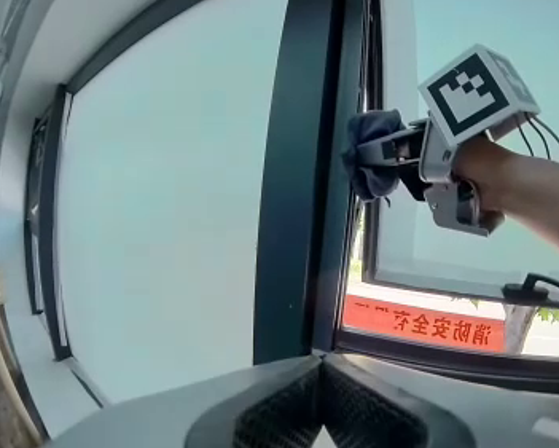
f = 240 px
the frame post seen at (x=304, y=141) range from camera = 0.287 metres
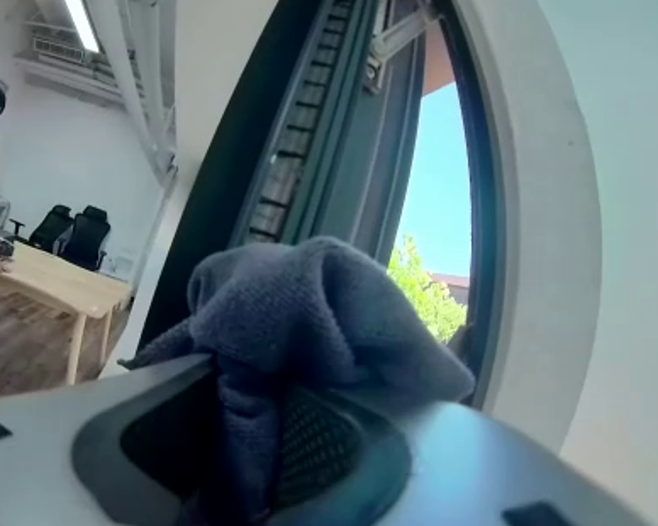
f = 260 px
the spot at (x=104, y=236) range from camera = 2.405 metres
